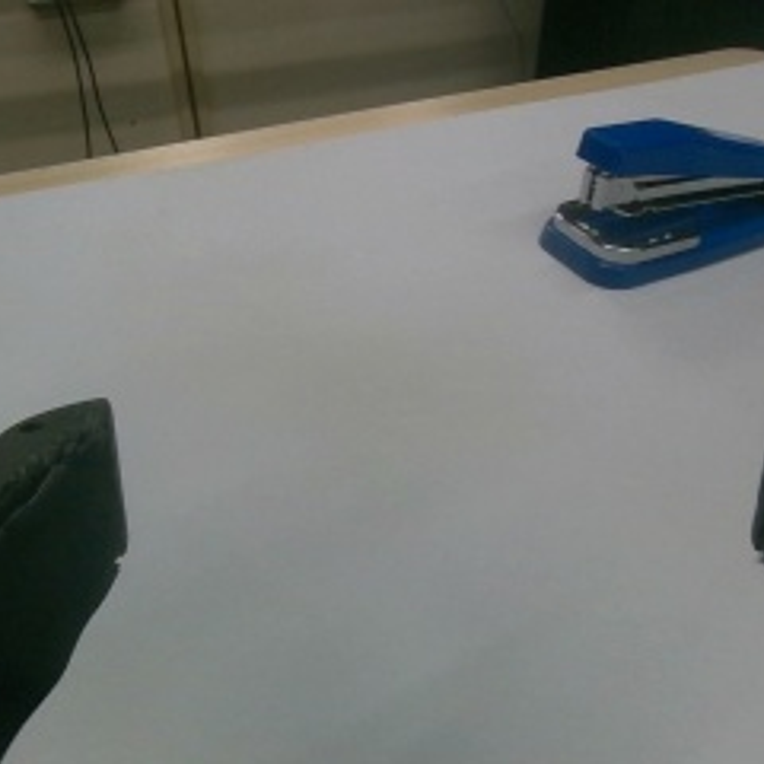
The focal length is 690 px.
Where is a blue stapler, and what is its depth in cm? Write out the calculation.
Position in the image: (689, 195)
Edge pixels: (650, 122), (690, 269)
Apparent size = sqrt((690 - 650)**2 + (269 - 122)**2) = 152 px
Physical size ~ 6.5 cm
Distance = focal length * physical size / apparent size = 690 * 6.5 / 152 = 29.5 cm
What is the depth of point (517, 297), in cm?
29.3
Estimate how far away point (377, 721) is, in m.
0.157
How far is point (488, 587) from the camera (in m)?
0.184
